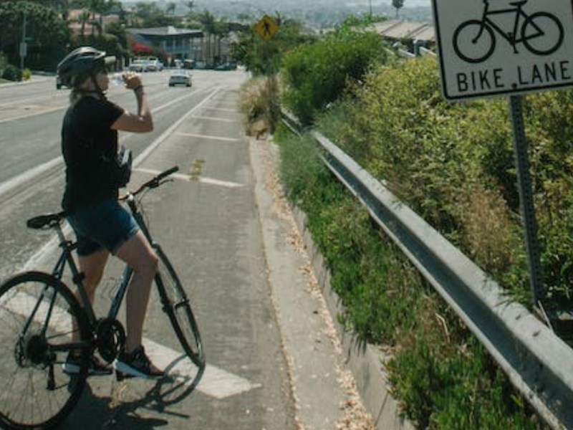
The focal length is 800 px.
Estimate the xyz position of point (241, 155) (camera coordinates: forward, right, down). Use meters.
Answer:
(17.08, -0.95, -1.28)

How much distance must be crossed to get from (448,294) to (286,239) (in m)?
4.70

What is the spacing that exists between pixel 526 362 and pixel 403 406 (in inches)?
36.6

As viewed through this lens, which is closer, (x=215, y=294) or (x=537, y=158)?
(x=537, y=158)

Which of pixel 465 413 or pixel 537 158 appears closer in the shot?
pixel 465 413

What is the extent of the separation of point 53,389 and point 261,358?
154 cm

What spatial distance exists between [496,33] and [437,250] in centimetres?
135

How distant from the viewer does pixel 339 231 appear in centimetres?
736

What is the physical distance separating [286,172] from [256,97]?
491 inches

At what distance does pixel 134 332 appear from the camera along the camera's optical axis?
4.71 m

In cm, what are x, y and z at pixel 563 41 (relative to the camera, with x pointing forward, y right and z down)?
(390, 135, -85)

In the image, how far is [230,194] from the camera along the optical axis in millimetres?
11984

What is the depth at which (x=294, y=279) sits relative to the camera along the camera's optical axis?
7469mm

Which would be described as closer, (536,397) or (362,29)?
(536,397)

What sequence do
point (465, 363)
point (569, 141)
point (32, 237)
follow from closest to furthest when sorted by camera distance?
1. point (465, 363)
2. point (569, 141)
3. point (32, 237)

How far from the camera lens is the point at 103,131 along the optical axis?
178 inches

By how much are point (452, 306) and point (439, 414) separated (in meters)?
0.74

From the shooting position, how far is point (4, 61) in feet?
258

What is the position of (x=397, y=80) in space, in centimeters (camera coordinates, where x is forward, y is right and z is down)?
(852, 119, -143)

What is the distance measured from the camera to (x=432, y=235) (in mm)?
4953

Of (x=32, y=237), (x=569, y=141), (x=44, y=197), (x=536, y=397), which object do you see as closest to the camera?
(x=536, y=397)

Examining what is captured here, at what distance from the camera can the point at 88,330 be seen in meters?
4.54

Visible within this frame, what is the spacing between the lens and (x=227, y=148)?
18.3 meters
